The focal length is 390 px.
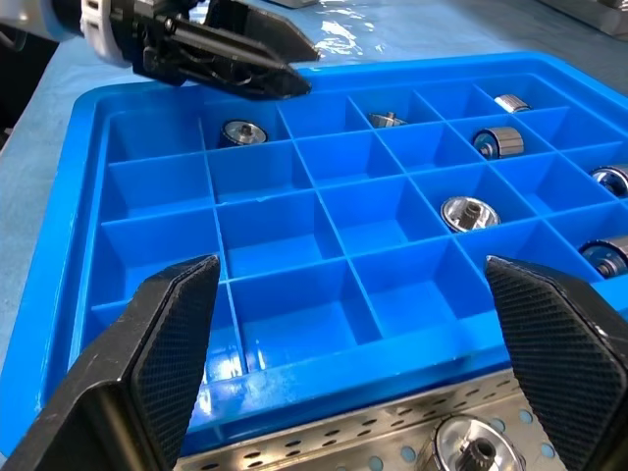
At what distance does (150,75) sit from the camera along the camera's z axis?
0.664 feet

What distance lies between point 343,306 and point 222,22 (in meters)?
0.181

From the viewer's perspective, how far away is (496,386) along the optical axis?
0.510 feet

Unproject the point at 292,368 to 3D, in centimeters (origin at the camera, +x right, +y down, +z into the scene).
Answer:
(-0.5, 4.1, 12.1)

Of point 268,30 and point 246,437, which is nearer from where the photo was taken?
point 246,437

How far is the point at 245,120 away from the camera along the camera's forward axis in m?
0.259

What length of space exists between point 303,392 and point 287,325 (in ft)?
0.234

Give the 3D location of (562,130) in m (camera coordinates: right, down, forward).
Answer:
(0.192, -0.080, 0.291)

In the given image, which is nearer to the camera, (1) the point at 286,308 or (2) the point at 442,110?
(1) the point at 286,308

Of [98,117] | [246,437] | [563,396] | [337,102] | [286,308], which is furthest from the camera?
[337,102]

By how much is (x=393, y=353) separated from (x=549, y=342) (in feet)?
0.186

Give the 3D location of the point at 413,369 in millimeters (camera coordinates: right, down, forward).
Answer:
(33, 43, 123)

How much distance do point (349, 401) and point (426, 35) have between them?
1.679 feet

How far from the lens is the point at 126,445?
0.059 meters

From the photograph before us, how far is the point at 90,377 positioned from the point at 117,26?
189 millimetres

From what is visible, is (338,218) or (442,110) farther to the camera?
(442,110)

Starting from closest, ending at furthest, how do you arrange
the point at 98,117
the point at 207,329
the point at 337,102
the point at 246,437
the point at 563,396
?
the point at 563,396 → the point at 207,329 → the point at 246,437 → the point at 98,117 → the point at 337,102

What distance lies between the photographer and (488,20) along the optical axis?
56.3 cm

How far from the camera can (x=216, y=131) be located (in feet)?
0.847

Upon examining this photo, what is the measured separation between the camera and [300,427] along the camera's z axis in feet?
0.412

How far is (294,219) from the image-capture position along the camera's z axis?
0.214m

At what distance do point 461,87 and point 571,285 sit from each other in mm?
263

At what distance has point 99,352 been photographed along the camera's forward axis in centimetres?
6.1
